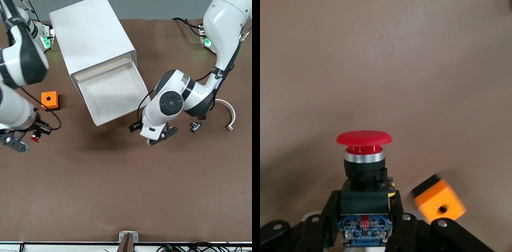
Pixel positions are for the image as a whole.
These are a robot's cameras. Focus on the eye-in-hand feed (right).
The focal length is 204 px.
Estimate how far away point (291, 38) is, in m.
0.364
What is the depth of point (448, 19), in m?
0.391
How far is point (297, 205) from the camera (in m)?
0.441
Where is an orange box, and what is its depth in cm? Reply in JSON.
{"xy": [440, 200], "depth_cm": 41.0}
